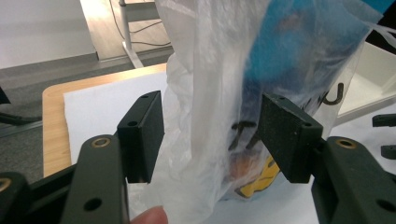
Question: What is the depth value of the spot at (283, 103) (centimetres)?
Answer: 9.6

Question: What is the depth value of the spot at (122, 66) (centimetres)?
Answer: 162.4

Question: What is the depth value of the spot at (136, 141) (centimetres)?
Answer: 8.0

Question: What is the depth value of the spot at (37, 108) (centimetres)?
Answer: 122.4

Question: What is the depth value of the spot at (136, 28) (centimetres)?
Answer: 215.6

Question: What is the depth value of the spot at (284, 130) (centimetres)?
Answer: 8.9

